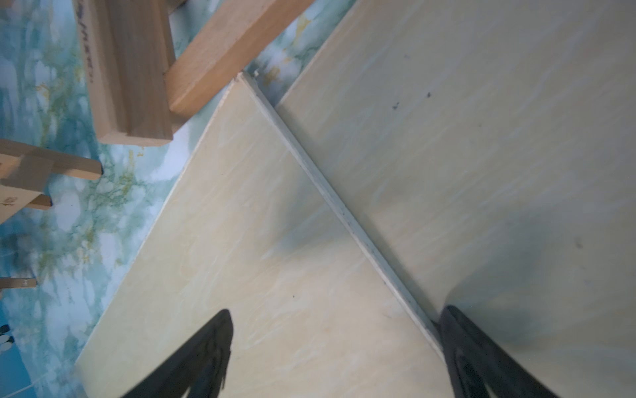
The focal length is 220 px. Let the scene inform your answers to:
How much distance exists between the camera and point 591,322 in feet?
0.263

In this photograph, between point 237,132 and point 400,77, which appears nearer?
point 400,77

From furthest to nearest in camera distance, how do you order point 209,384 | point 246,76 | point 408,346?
point 246,76, point 408,346, point 209,384

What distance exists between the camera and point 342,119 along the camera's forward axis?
0.343 ft

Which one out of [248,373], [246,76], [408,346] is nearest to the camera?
[408,346]

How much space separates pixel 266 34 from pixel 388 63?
0.172ft

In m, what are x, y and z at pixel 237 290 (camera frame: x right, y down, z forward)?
(-0.060, 0.057, 0.144)

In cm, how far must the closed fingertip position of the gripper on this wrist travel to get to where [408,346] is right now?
3.9

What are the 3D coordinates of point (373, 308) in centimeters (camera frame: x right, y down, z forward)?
(2.1, 5.1, 10.7)

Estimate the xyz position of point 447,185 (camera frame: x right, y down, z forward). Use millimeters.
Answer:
(48, -4, 91)

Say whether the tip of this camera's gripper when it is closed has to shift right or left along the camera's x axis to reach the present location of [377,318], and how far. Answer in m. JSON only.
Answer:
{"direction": "right", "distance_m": 0.022}

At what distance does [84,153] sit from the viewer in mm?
208

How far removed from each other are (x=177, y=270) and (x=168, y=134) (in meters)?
0.103

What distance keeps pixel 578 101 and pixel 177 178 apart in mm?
212

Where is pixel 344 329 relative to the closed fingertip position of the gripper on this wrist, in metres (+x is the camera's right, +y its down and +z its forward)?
(0.007, 0.015, 0.020)

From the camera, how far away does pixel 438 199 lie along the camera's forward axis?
0.093 meters

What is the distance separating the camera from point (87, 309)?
247 millimetres

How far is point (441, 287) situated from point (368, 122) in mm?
74

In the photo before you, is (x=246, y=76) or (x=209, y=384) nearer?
(x=209, y=384)

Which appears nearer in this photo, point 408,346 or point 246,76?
point 408,346

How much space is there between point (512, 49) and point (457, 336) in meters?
0.100

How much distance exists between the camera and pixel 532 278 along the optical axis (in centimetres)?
8.5

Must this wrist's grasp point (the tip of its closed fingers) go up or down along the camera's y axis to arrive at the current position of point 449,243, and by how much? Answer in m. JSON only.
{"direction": "up", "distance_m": 0.032}

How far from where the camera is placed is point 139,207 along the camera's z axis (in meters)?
0.186

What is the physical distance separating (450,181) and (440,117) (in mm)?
25

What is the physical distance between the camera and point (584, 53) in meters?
0.071

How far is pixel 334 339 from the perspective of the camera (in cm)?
11.9
